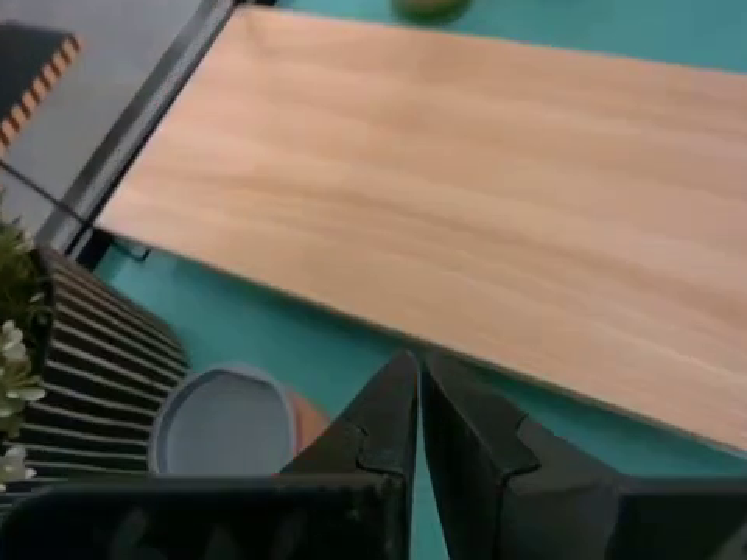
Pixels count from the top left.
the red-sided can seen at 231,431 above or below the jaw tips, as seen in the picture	below
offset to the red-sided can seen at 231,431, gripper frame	left: 2.8 inches / down: 3.1 inches / forward: 3.4 inches
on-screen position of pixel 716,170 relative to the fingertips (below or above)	above
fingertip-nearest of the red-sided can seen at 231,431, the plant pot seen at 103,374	red-sided can
